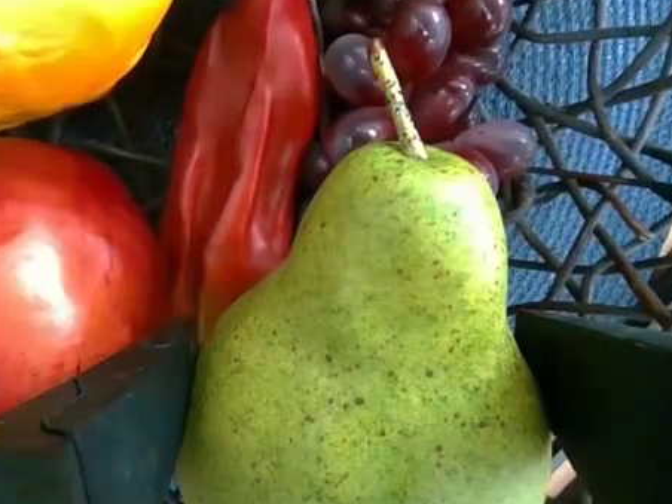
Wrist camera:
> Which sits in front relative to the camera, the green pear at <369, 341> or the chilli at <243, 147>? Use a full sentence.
Of the green pear at <369, 341> and the chilli at <243, 147>, the lower depth value goes to the green pear.
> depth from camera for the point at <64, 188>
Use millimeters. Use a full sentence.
The point at <64, 188> sits 94 millimeters from the camera.
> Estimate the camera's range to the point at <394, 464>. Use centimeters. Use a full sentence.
The distance between the lens and the point at <394, 464> is 8.1 centimeters.
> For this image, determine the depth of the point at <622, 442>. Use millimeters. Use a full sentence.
The range from the camera to the point at <622, 442> is 77 millimeters.
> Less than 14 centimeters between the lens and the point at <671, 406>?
yes
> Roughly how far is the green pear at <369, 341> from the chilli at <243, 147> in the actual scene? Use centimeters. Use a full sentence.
The vector from the green pear at <369, 341> to the chilli at <243, 147> has a length of 5.9 centimeters.
